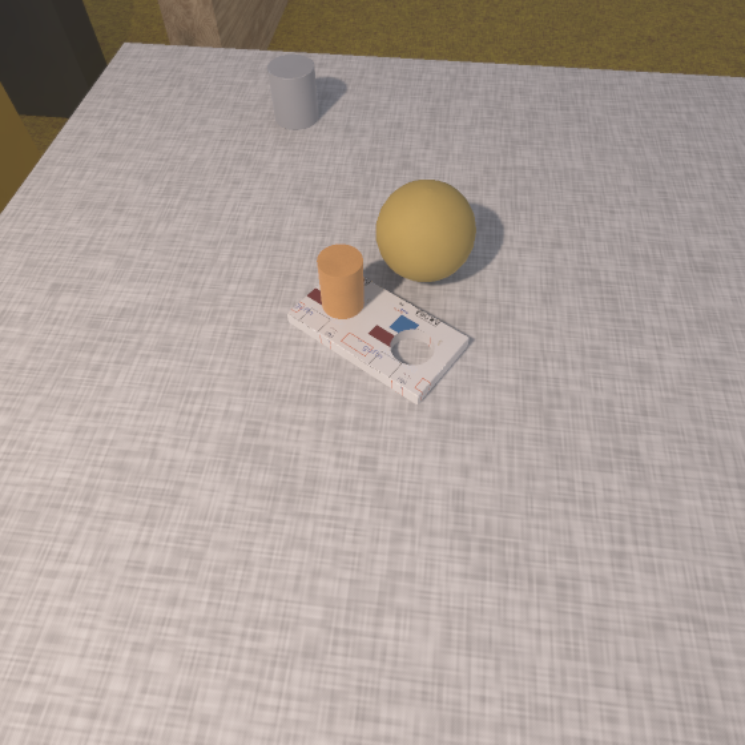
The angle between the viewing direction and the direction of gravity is 34 degrees.
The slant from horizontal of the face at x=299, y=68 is 1 degree.
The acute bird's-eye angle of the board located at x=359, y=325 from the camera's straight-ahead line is 52 degrees.
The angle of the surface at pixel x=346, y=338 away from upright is 90 degrees.
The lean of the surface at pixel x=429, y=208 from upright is 67 degrees.
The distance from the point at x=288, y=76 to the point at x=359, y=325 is 257 millimeters.
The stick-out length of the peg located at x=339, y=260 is 42 millimeters.
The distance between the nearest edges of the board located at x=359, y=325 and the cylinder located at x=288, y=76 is 190 millimeters.
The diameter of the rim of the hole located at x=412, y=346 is 30 millimeters.
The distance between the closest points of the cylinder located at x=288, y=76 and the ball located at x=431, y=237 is 171 millimeters.
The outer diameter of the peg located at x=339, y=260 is 30 millimeters.
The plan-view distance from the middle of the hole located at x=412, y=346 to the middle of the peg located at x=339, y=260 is 61 millimeters.
